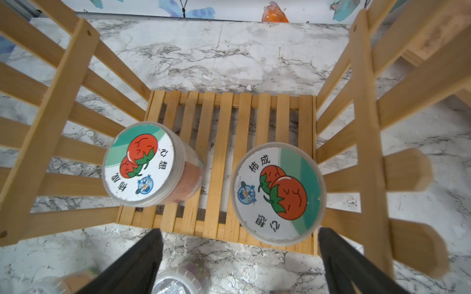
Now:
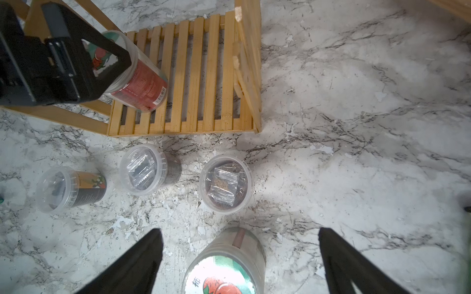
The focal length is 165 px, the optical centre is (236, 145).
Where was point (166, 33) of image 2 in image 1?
[205, 102]
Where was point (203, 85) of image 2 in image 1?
hidden
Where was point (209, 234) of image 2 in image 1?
out of view
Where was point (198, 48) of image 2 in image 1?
[243, 130]
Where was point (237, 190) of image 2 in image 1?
out of view
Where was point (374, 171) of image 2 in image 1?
out of view
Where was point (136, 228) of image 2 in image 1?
out of view
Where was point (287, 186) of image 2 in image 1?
out of view
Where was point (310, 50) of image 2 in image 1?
hidden
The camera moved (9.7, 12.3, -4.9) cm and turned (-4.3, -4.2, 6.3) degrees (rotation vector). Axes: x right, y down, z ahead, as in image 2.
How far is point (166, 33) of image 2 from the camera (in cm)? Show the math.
In image 1: (205, 102)
Lens distortion: small, but non-square pixels can throw off triangulation
Depth ~ 32.7 cm
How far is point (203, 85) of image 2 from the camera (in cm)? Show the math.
In image 1: hidden, so can't triangulate
Depth ~ 30.7 cm
